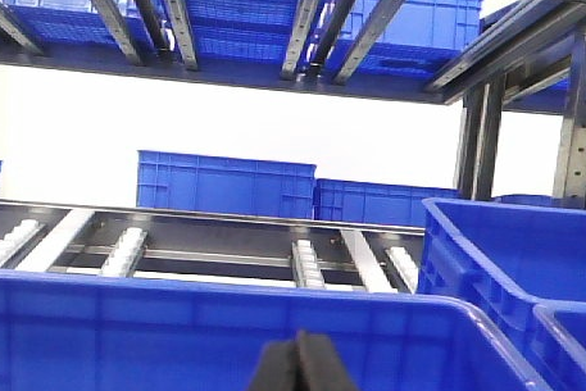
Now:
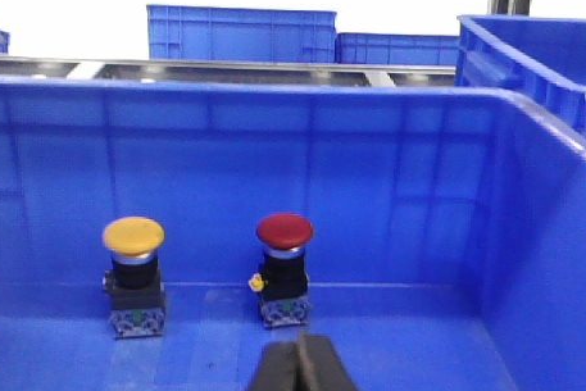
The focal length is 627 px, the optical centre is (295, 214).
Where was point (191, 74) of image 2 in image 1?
[176, 226]
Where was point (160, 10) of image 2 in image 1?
[151, 156]
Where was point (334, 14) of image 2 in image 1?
[313, 167]
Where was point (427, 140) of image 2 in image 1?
[393, 341]
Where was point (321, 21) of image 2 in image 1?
[301, 172]
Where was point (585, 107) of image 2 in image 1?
[533, 318]
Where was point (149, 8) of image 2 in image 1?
[140, 153]
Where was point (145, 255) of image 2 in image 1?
out of view
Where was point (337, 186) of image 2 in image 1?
hidden
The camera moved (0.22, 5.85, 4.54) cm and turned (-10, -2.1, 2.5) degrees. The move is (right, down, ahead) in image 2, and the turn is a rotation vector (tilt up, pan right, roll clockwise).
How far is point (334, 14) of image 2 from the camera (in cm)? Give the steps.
In image 1: (313, 167)
Lens distortion: small
Without the rotation = (313, 167) rotated by (10, 2.1, -2.5) degrees = (332, 53)
Shift in y = 53 - 14 = 39 px
Pixels from centre = 53 - 214 = -161 px
Depth = (focal length · move down - pixels from centre · move ahead) / shift = (627 · 5.85 - (-161) · 4.54) / 39 = (3667.95 - (-730.94)) / 39 = 4398.89 / 39 = 112.8 cm
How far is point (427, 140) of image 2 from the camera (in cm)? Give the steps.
In image 1: (393, 341)
Lens distortion: small
Without the rotation = (393, 341) rotated by (10, 2.1, -2.5) degrees = (418, 226)
Shift in y = 226 - 140 = 86 px
Pixels from centre = 226 - 214 = 12 px
Depth = (focal length · move down - pixels from centre · move ahead) / shift = (627 · 5.85 - 12 · 4.54) / 86 = (3667.95 - 54.48) / 86 = 3613.47 / 86 = 42.0 cm
